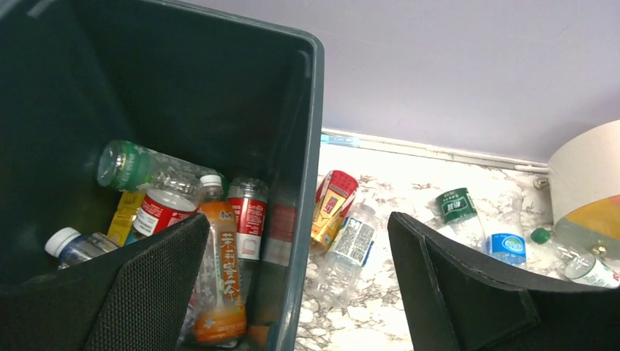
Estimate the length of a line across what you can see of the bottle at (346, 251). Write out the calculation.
Actual size ≈ 6.0 cm
Opposite edges: (331, 245), (365, 260)
Size in the image = √((365 − 331)² + (260 − 245)²) = 37 px
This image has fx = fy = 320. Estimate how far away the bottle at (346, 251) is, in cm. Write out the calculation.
Distance from the camera = focal length × actual size / size in the image = 320 × 6.0 / 37 = 51.9 cm
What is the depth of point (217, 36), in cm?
31.8
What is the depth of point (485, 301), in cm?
6.9
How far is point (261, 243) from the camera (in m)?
0.516
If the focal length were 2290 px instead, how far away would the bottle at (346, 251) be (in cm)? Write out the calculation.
Distance from the camera = focal length × actual size / size in the image = 2290 × 6.0 / 37 = 371.4 cm
